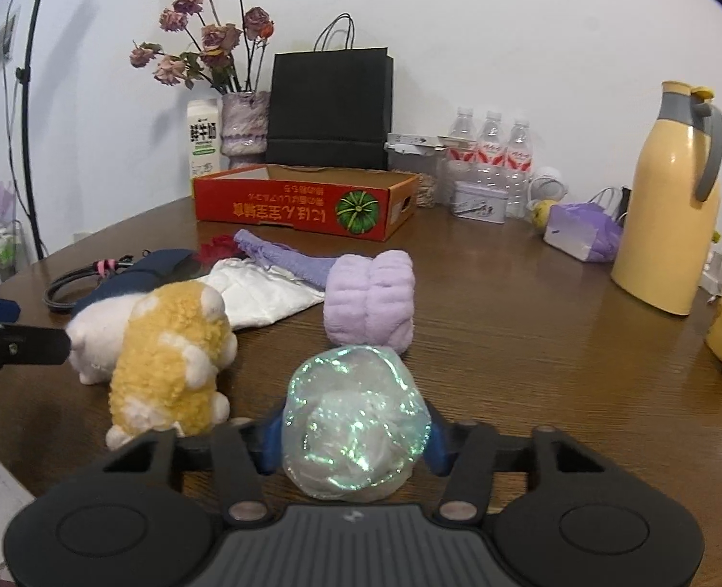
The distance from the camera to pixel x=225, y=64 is 59 centimeters.
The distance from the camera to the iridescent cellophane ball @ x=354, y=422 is 11 centimeters.
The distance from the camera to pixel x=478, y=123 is 69 centimeters.
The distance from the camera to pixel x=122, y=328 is 17 centimeters.
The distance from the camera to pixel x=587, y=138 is 63 centimeters.
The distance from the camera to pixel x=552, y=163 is 68 centimeters.
